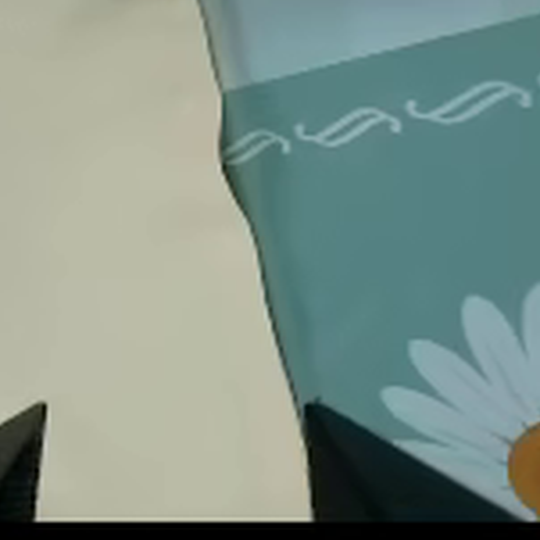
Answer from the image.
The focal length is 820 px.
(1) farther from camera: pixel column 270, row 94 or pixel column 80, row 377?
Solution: Pixel column 80, row 377
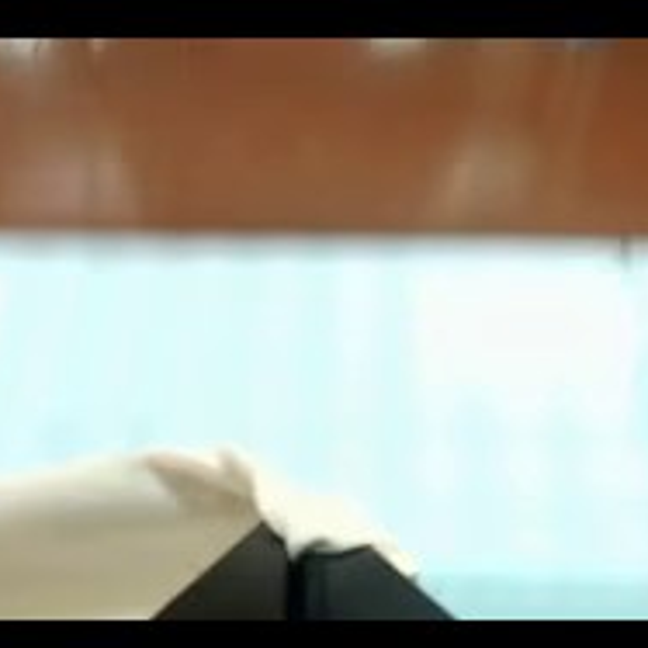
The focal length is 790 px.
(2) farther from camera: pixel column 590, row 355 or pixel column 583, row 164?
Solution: Pixel column 583, row 164
